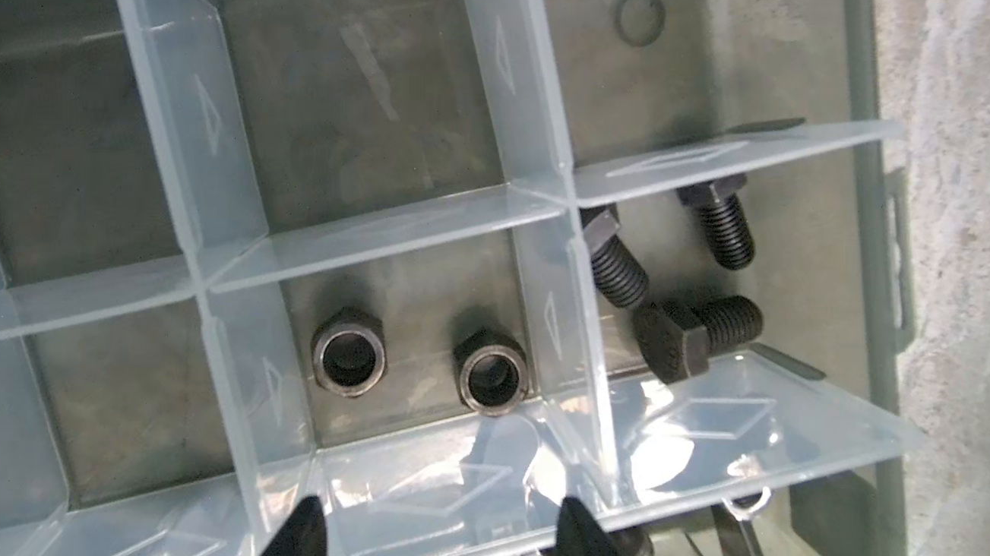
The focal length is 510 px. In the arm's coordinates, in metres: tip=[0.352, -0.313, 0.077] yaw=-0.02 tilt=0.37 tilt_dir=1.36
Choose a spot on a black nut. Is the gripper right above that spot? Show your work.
Black nut: at (352, 334)
Going straight down, the gripper lands at: (418, 380)
Offset right in the image ≈ -0.019 m
Offset up in the image ≈ 0.017 m
Image right, in the arm's axes = (cos(yaw), sin(yaw)) = (cos(-0.02), sin(-0.02)) = (1.000, -0.020)
Image up, in the arm's axes = (-sin(yaw), cos(yaw)) = (0.020, 1.000)
Move = offset right * image right + offset up * image up = -0.019 * (1.000, -0.020) + 0.017 * (0.020, 1.000) = (-0.019, 0.017) m
Goal = tip + move = (0.352, -0.313) + (-0.019, 0.017) = (0.333, -0.296) m
Length of the move = sqrt((-0.019)^2 + 0.017^2) = 0.025 m
Lined up (within 0.02 m)? 0.025 >= 0.02, so no
